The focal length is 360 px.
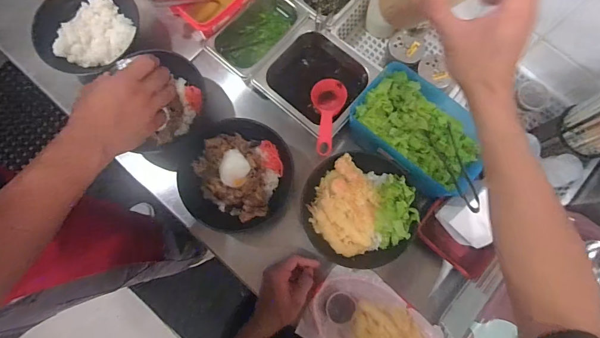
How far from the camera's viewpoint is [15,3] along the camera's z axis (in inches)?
31.38

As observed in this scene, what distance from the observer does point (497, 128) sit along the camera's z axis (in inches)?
13.58

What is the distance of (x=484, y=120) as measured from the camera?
1.148ft

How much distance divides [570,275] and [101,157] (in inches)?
19.44

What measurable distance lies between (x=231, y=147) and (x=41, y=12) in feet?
1.416

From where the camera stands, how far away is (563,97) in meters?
0.614

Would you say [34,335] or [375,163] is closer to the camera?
[375,163]

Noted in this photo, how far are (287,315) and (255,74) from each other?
40.1 centimetres

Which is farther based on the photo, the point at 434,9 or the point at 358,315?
the point at 358,315

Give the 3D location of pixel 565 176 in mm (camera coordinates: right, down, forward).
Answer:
(434, 12, 590)

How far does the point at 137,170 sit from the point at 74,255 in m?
0.388

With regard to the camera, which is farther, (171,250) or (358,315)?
(171,250)

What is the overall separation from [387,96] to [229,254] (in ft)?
1.251

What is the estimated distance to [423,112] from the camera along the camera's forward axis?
1.960ft

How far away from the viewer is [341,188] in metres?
0.568

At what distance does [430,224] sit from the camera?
63.9 cm

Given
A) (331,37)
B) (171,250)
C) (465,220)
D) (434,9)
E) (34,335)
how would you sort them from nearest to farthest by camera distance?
(434,9) → (465,220) → (331,37) → (171,250) → (34,335)

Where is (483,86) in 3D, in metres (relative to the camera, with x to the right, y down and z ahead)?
(0.171, -0.077, 0.338)

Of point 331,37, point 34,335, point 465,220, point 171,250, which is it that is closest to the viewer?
point 465,220

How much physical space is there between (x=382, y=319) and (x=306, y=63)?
1.535 feet

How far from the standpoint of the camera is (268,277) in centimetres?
57.9

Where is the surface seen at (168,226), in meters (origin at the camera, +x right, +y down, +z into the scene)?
(-0.341, 0.149, 0.934)

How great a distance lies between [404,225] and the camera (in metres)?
0.563
